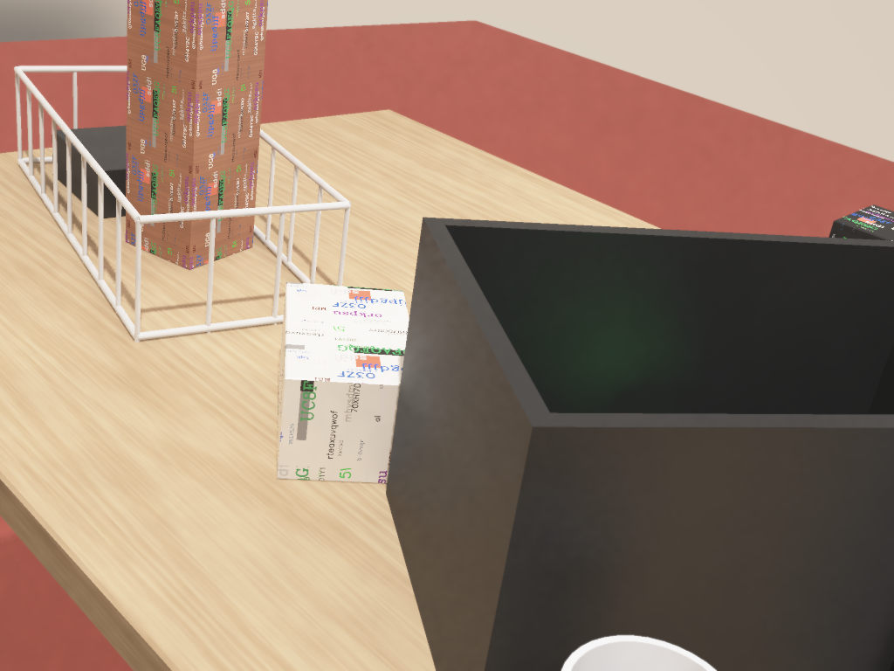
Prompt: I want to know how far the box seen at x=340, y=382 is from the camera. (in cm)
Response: about 61.5cm

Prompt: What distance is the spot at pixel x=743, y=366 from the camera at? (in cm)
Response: about 64.2cm

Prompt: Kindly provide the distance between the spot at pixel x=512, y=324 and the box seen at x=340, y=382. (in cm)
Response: about 10.1cm

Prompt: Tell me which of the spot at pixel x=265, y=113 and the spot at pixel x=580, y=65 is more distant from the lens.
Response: the spot at pixel x=580, y=65

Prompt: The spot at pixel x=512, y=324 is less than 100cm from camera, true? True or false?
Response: true

